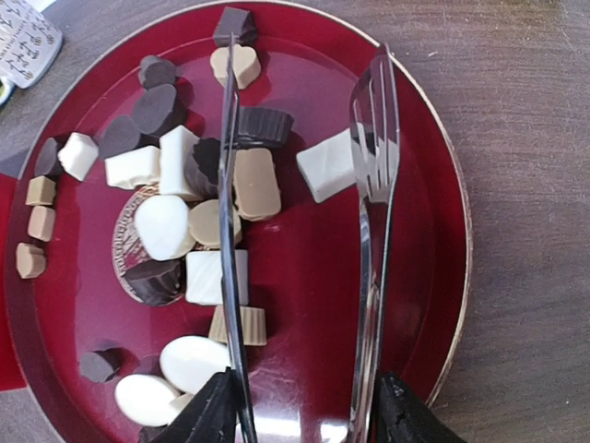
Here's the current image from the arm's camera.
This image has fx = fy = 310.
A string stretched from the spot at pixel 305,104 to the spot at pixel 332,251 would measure 7.6 cm.
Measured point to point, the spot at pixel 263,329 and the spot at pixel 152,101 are 13.9 cm apart.
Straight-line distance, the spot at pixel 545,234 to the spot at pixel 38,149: 33.7 cm.
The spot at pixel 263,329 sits 12.7 cm from the camera.
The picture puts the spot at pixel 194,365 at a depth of 12.3 cm.
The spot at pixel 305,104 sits 15.5 cm from the camera.
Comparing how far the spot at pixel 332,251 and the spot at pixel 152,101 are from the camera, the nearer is the spot at pixel 332,251.
